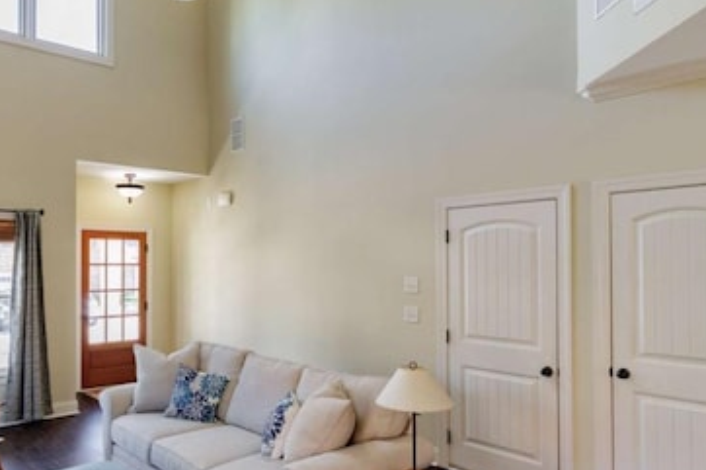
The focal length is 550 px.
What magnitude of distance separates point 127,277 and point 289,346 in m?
2.73

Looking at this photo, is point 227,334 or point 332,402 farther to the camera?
point 227,334

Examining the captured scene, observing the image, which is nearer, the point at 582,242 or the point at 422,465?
the point at 422,465

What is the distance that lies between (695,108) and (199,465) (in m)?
3.39

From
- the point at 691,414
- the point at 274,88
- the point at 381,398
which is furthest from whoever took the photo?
the point at 274,88

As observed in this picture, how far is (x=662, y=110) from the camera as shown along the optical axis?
356 cm

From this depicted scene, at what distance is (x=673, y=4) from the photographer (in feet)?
9.14

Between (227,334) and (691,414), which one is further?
(227,334)

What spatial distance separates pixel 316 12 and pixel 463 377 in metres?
3.63

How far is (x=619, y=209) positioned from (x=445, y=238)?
1.17 meters

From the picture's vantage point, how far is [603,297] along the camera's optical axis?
3728 millimetres

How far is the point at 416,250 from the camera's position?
15.1 feet

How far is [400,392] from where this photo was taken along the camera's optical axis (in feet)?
8.62

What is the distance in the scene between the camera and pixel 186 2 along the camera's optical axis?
6.60 meters

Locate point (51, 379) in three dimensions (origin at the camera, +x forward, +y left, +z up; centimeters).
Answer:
(525, 312, -150)

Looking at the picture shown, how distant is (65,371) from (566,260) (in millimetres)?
4774

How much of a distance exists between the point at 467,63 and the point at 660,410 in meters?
2.62

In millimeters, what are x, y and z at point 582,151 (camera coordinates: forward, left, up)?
(3836, -1408, 523)

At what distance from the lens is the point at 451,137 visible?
4.43m

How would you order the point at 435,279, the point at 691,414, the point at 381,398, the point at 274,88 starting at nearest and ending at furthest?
the point at 381,398 → the point at 691,414 → the point at 435,279 → the point at 274,88

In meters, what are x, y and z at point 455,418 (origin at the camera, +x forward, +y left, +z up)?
(4.35, -0.74, -1.40)

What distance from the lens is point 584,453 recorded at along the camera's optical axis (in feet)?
12.4

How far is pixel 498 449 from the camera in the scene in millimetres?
4124
